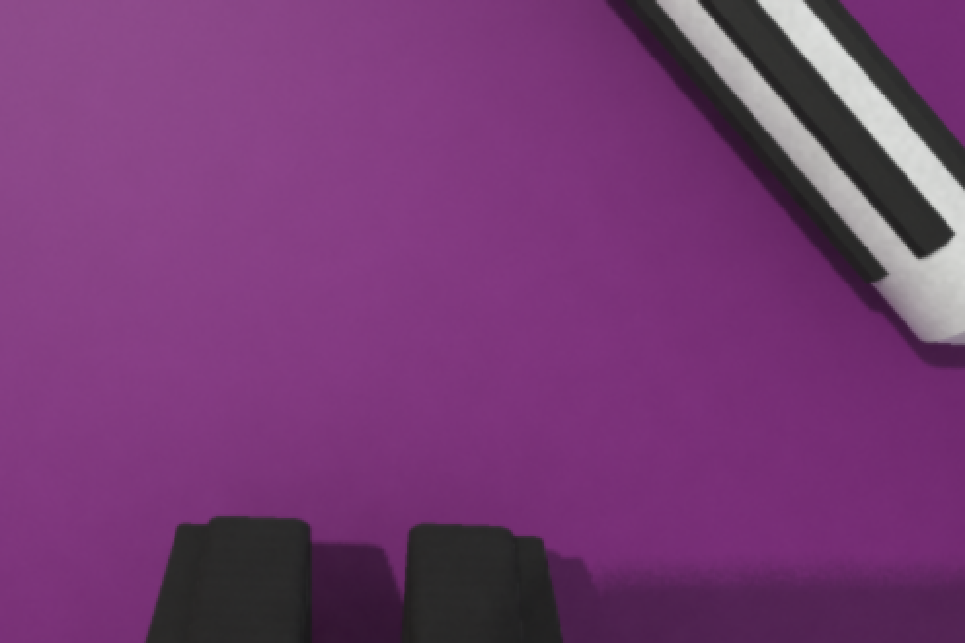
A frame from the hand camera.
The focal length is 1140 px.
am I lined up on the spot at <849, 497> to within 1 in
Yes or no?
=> no
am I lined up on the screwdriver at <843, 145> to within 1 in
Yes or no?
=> no
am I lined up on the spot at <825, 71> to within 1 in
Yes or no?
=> no
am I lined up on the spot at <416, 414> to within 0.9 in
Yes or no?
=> yes
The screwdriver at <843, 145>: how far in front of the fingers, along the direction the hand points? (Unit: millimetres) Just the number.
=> 19
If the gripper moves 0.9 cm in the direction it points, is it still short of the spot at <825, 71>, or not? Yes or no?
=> yes
